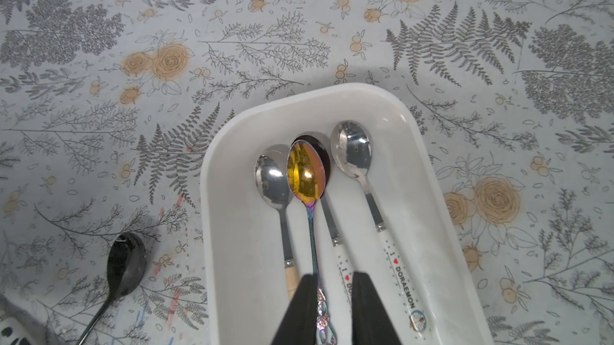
With the silver spoon at pixel (126, 257) as reference, answer right or left: where is the white printed handle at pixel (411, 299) in the image? -> right
Compared to the gold spoon at pixel (305, 169), is the silver spoon at pixel (126, 257) more to the left or to the right in this photo? -> left
Up or down: which image direction moves the gripper away from the white printed handle? -> up
Should the white printed handle go down or up in the frame in order to reach the gold spoon at pixel (305, 169)? -> up
Compared to the gold spoon at pixel (305, 169), is the silver spoon at pixel (126, 257) down or up on screen? -> down
